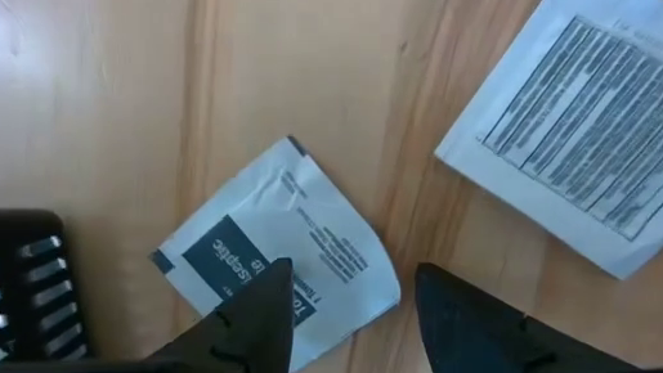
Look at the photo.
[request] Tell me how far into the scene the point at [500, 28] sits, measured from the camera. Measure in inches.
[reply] 3.9 inches
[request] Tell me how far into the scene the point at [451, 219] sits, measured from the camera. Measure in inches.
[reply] 4.2 inches
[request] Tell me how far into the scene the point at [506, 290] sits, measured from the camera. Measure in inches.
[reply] 4.1 inches
